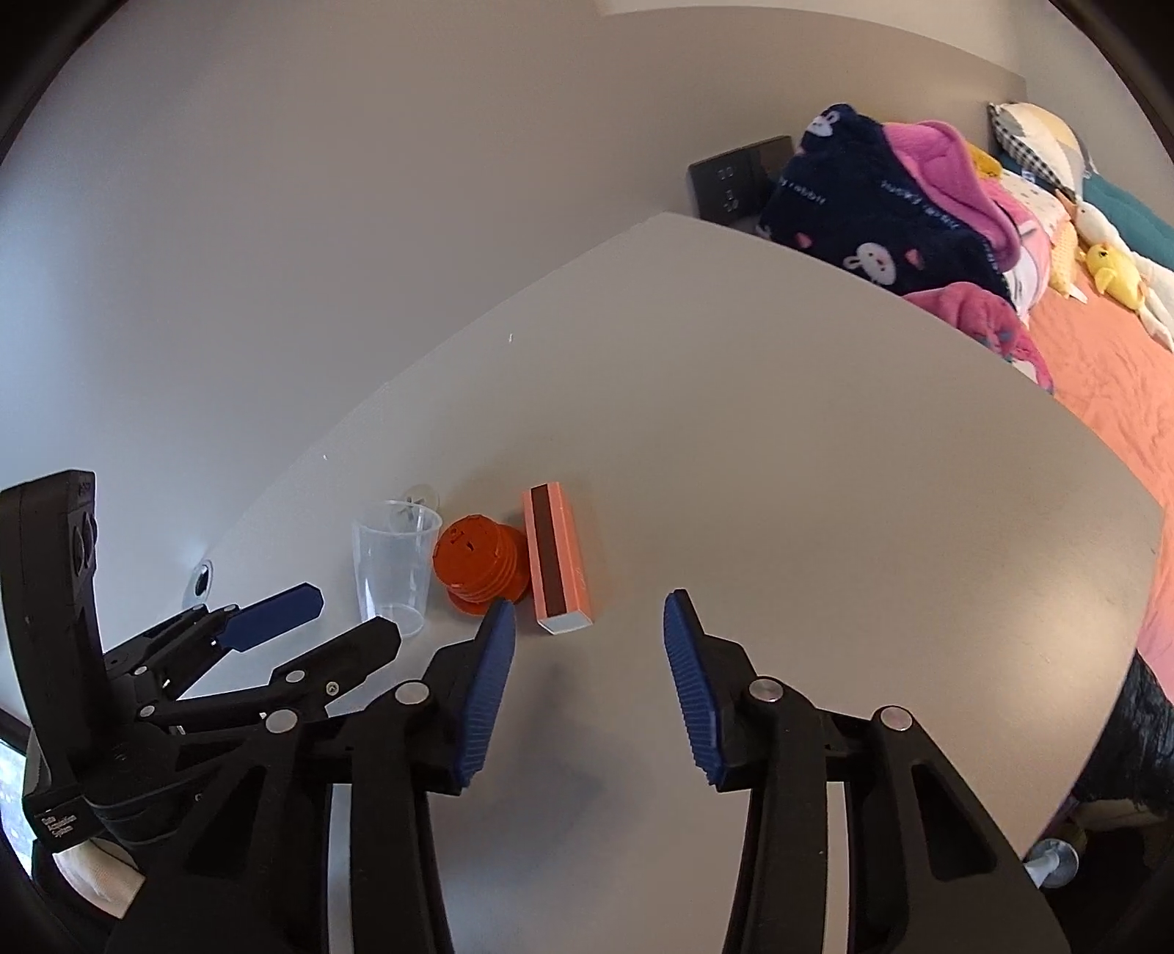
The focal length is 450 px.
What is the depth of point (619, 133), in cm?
30.4
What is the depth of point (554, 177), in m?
0.308
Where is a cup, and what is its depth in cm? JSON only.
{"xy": [393, 566], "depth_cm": 17.9}
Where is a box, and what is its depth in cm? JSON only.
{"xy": [558, 555], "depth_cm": 18.3}
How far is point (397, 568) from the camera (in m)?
0.180
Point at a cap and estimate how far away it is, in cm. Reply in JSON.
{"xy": [481, 562], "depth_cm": 18.0}
